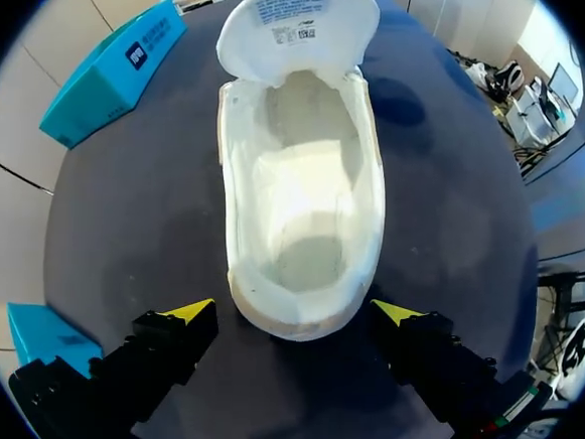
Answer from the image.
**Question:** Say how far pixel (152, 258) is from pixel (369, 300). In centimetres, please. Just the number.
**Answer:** 22.4

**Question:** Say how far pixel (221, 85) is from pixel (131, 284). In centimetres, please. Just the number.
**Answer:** 29.5

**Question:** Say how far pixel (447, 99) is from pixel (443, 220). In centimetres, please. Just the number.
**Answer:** 20.1

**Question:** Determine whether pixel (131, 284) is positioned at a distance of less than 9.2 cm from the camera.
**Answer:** No

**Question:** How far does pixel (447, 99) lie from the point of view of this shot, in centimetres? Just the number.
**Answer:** 21.5

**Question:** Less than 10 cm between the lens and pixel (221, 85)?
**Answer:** No

